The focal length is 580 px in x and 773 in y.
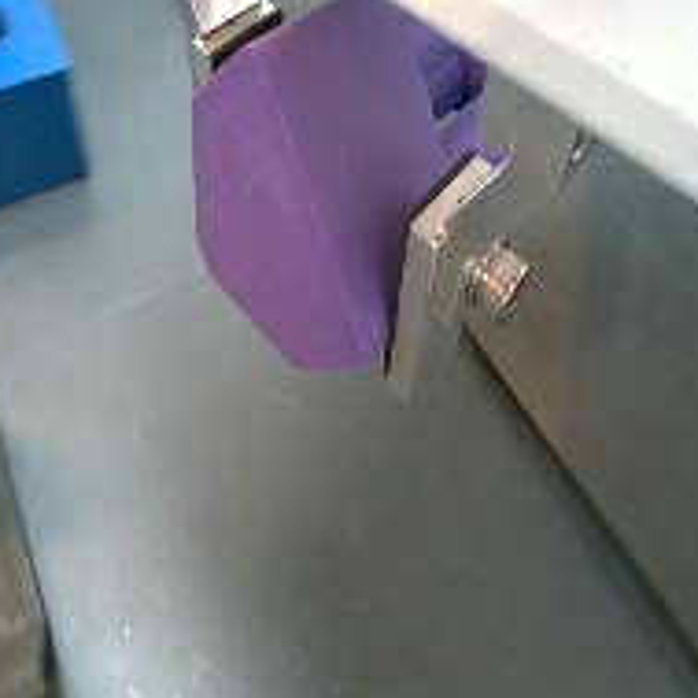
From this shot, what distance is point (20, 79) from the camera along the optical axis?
0.270 metres

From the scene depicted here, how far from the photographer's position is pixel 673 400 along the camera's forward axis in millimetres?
232

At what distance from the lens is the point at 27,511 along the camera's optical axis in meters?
0.217

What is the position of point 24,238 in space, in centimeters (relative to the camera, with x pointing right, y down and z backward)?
(-16.9, -4.3, -28.7)

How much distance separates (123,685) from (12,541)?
0.196 ft

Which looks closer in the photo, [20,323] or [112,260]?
[20,323]

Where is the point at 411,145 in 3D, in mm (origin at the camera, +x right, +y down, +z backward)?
(14, -34, -131)

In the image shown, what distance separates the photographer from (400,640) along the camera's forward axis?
0.702 feet

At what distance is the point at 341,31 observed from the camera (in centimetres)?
12.1

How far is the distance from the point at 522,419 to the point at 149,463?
0.167 m

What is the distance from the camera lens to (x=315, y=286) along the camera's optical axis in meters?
0.128

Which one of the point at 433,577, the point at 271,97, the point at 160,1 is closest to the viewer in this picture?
the point at 271,97

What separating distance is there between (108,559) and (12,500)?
42mm

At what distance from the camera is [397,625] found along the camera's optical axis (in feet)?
0.709

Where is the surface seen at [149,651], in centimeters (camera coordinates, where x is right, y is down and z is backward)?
(-7.2, 8.2, -19.9)

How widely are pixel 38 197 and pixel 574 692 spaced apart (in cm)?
31.0

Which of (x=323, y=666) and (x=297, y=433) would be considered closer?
(x=323, y=666)

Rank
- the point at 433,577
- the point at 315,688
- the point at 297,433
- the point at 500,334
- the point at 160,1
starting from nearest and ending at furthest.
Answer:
the point at 315,688 < the point at 433,577 < the point at 297,433 < the point at 500,334 < the point at 160,1

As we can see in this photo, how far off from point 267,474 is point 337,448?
32 millimetres

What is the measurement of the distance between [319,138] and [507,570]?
166 mm

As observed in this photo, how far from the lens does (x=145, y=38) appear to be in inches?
15.30

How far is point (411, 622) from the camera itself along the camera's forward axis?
0.218 m
